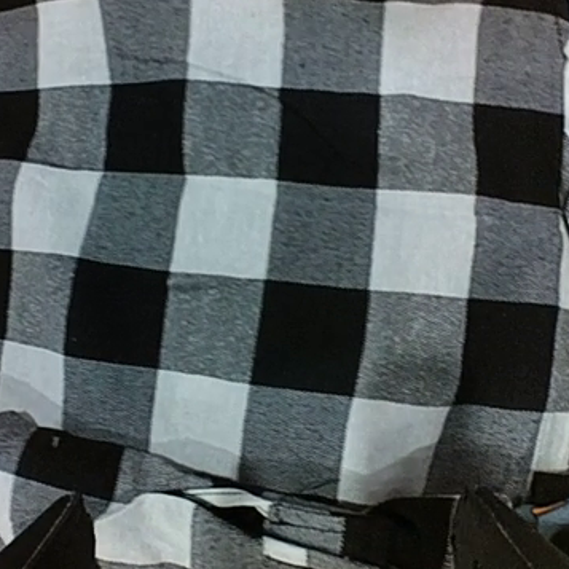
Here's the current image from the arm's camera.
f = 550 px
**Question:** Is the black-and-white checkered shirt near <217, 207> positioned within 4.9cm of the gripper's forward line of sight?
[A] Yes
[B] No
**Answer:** [A] Yes

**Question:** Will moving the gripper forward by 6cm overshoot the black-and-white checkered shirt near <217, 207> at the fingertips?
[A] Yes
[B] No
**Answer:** [B] No

